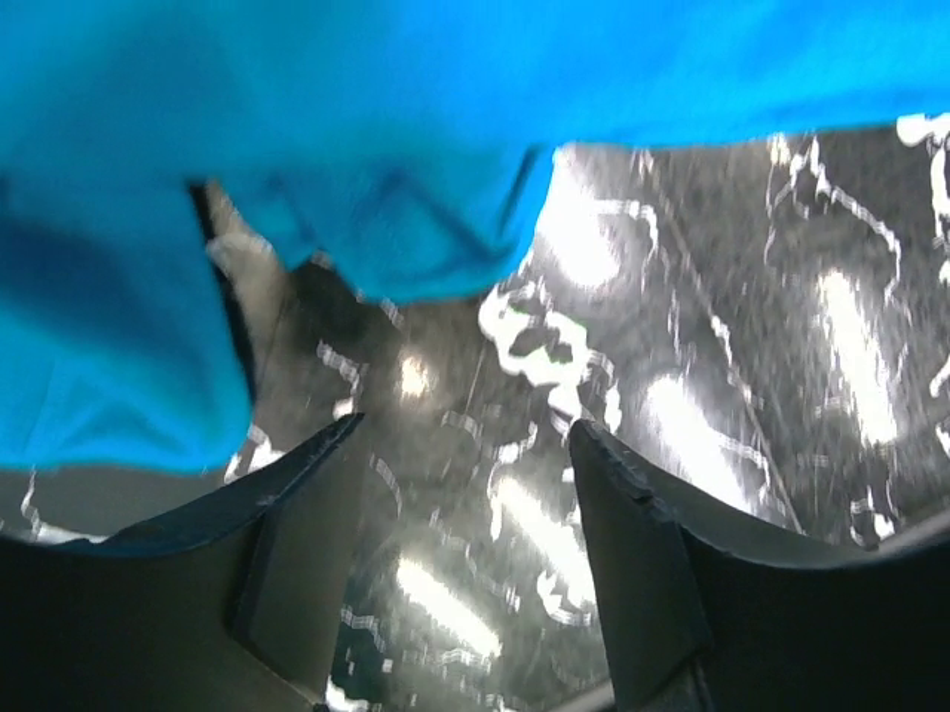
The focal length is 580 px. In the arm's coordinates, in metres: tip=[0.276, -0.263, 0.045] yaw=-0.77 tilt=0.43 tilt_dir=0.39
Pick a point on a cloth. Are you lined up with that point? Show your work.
Cloth: pixel (380, 134)
Spot straight below the gripper: (451, 373)
Offset right in the picture: about -0.019 m
Offset up in the picture: about 0.074 m
Picture right, in the arm's axes = (cos(yaw), sin(yaw)) = (cos(-0.77), sin(-0.77)) = (0.718, -0.696)
Picture up, in the arm's axes = (-sin(yaw), cos(yaw)) = (0.696, 0.718)
Move = offset right * picture right + offset up * picture up = -0.019 * (0.718, -0.696) + 0.074 * (0.696, 0.718) = (0.038, 0.066) m
Target = tip + move = (0.276, -0.263) + (0.038, 0.066) = (0.314, -0.197) m
Distance to move = sqrt(0.038^2 + 0.066^2) = 0.076 m
Lined up (within 0.02 m)? 0.076 >= 0.02, so no
